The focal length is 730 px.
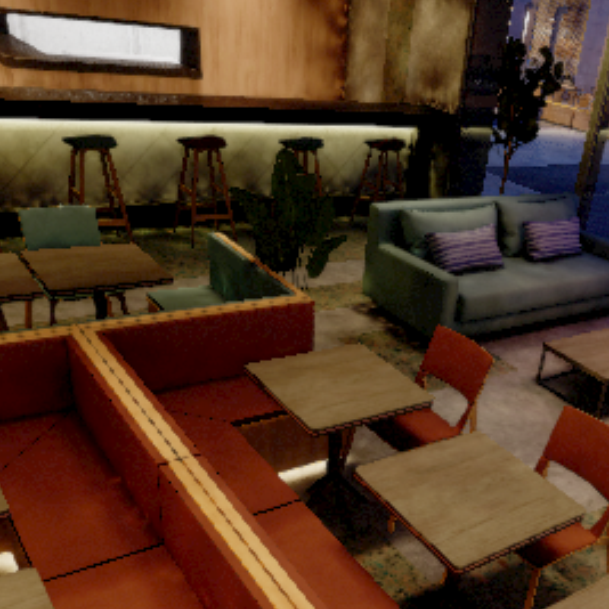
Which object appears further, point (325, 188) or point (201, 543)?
point (325, 188)

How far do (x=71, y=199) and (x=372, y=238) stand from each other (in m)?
2.79

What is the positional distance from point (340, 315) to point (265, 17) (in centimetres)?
515

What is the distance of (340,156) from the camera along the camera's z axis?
8.68 meters

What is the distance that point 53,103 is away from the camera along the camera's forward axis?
6696 mm

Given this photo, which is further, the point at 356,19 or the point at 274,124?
the point at 356,19

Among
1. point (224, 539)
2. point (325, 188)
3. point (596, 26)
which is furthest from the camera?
point (596, 26)

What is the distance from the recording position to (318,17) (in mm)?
10082

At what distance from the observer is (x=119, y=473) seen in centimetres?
316

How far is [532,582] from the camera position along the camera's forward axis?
269cm

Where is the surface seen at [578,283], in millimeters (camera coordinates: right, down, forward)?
(2314, -171, 5923)

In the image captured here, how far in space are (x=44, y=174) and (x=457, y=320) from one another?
4048 mm

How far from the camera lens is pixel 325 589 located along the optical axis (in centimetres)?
256

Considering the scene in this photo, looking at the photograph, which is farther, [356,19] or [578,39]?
[578,39]

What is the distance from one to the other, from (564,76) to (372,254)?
30.7 meters

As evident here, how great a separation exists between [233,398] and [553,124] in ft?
64.3

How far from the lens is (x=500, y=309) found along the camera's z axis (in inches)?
219

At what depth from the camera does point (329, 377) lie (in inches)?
134

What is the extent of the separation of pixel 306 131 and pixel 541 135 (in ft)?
40.4

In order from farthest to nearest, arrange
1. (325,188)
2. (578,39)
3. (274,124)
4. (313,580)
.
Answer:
(578,39) > (325,188) > (274,124) > (313,580)

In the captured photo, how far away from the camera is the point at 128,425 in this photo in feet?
9.55

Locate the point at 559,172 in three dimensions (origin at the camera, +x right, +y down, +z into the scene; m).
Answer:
(5.23, -2.64, 14.67)

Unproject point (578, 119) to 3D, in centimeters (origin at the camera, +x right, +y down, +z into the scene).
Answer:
(774, -509, 2036)
